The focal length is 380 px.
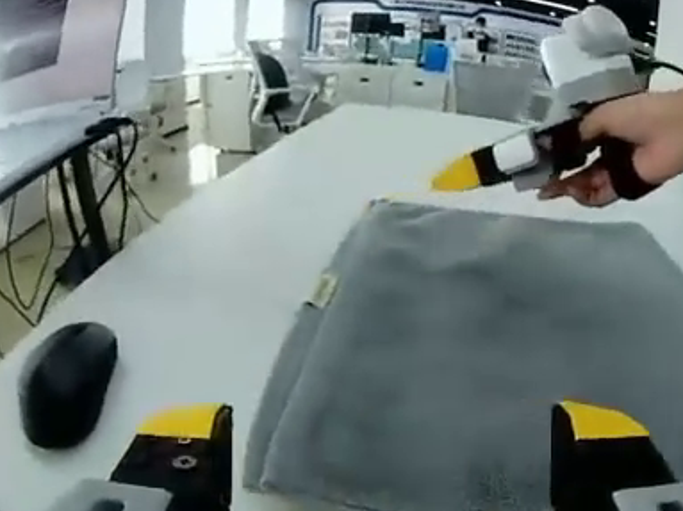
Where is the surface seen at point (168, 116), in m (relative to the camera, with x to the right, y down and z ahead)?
(-1.891, -1.415, 3.522)

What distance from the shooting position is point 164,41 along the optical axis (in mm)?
3401

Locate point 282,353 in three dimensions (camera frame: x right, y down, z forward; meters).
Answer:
(-0.039, 0.062, 0.236)

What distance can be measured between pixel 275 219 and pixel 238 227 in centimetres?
4.1

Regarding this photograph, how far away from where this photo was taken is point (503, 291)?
285 mm

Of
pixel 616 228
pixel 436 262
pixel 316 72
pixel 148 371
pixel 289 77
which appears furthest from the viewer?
pixel 316 72

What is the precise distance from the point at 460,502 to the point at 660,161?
0.24 metres

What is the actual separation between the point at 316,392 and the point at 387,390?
0.134ft

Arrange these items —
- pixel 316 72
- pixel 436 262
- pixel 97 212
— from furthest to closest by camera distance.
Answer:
1. pixel 316 72
2. pixel 97 212
3. pixel 436 262

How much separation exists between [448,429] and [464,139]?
0.68 metres

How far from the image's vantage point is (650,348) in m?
0.21

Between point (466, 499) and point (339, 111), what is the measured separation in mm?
955

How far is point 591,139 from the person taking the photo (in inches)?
8.60

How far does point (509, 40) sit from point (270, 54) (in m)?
4.58

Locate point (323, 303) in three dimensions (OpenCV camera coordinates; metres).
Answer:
(-0.014, 0.035, 0.279)

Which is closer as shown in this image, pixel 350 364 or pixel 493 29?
pixel 350 364

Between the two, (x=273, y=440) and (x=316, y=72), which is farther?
(x=316, y=72)

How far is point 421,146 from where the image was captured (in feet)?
2.18

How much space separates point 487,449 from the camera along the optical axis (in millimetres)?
167

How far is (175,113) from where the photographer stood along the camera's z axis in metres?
3.61

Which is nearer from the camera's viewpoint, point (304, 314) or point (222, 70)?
point (304, 314)

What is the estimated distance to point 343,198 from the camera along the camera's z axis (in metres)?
0.45

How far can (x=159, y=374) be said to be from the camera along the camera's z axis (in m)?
0.21
